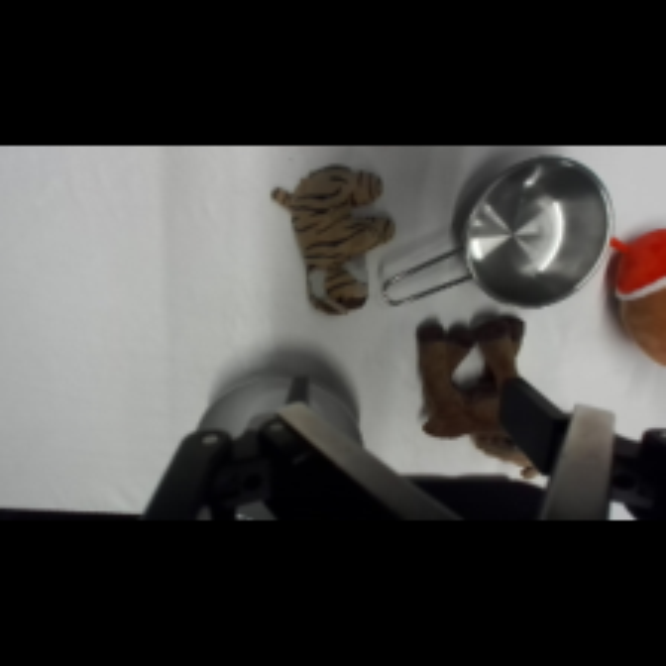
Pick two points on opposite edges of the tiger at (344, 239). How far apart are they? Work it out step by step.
True size ~ 11.9 cm
Opposite edges: (320, 171), (366, 297)
Size in the image = sqrt((366 - 320)**2 + (297 - 171)**2) = 134 px
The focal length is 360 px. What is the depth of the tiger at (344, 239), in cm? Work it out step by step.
Depth = focal length * true size / size in the image = 360 * 11.9 / 134 = 32.0 cm
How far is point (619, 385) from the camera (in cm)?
43.2
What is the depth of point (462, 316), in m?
0.405
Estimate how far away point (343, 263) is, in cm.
34.1
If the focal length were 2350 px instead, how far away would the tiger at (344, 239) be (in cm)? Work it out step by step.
Depth = focal length * true size / size in the image = 2350 * 11.9 / 134 = 208.7 cm
